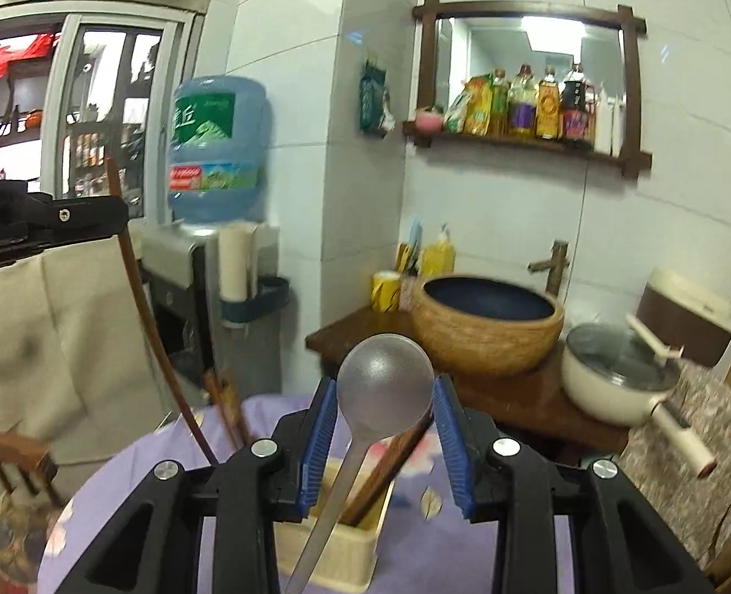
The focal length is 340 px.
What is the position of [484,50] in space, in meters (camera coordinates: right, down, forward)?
(0.364, -0.792, 0.817)

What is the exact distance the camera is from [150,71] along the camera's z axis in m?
0.737

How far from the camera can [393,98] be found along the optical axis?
36.16 inches

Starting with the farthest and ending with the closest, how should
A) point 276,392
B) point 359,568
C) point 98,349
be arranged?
point 276,392, point 98,349, point 359,568

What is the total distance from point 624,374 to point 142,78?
4.870 feet

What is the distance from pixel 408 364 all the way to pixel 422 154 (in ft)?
3.464

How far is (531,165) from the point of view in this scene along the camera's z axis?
856 mm

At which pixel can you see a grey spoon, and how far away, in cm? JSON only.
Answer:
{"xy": [383, 384], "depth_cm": 11.6}

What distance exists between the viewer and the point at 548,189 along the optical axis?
0.847 m

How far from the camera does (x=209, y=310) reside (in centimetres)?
76.5

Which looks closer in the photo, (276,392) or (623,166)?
(623,166)

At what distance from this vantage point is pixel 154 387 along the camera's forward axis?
0.972m

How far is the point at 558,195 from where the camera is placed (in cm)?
83.7

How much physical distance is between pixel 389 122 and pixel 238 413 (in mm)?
802

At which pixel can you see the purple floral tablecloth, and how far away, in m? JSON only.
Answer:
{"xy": [443, 576], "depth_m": 0.275}

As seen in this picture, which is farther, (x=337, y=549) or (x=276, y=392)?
(x=276, y=392)

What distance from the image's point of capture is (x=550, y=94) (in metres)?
0.693

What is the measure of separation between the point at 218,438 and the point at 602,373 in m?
0.665

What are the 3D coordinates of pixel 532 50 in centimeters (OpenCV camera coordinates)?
(49.6, -76.0, 73.4)
